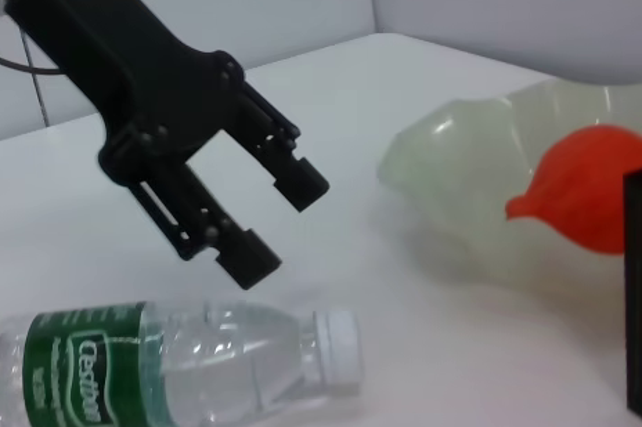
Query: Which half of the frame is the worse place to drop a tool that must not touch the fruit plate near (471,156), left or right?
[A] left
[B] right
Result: B
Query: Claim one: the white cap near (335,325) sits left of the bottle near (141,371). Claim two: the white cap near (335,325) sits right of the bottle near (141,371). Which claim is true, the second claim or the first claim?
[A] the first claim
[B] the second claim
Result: B
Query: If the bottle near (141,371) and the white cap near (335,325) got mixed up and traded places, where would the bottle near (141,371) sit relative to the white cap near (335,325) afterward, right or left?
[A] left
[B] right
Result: B
